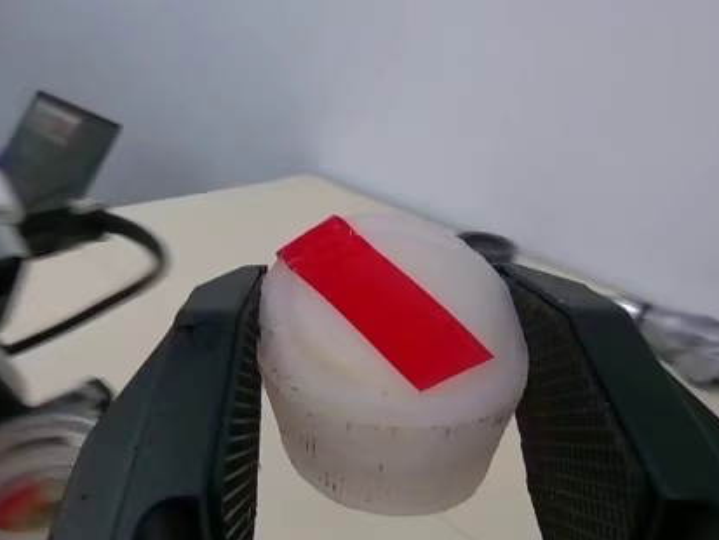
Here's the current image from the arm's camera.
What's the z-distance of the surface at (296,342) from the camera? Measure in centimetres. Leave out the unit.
8.2

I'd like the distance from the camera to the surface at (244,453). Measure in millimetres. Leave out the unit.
70

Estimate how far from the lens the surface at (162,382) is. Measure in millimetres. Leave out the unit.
68

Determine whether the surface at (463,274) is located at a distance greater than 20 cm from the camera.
No

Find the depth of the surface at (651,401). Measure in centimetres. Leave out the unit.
6.8

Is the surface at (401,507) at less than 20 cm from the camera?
Yes

